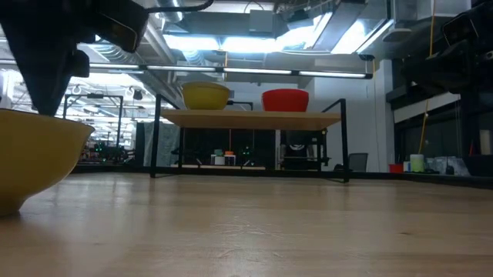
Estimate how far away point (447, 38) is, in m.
0.38
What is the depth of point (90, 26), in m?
0.27
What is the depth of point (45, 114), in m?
0.23
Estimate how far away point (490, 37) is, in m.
0.34
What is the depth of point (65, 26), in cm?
21.2
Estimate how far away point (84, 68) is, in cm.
28.3
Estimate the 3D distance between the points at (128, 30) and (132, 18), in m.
0.01
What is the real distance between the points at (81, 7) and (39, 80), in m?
0.08
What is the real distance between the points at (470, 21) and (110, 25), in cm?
45.7
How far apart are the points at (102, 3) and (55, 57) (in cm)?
7.4
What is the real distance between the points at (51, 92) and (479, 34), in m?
0.51
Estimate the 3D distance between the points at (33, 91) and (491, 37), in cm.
52.9
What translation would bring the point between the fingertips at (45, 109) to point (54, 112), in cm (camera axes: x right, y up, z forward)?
-0.3, -0.1, 1.3
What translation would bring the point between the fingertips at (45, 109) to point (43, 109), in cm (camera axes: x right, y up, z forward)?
-1.0, 0.1, 1.0
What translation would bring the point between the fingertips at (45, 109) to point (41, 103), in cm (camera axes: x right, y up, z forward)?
0.8, 0.3, -1.5
